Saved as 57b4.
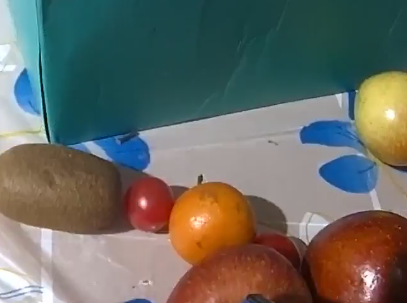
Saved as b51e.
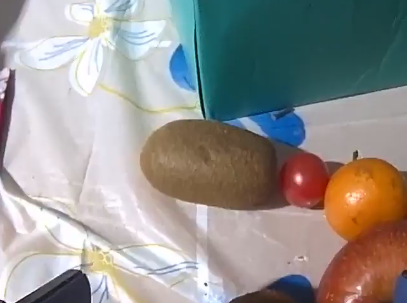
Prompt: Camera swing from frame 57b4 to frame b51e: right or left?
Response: Left

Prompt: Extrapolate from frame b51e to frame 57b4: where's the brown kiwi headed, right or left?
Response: Left

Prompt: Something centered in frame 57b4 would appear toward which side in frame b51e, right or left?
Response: Right

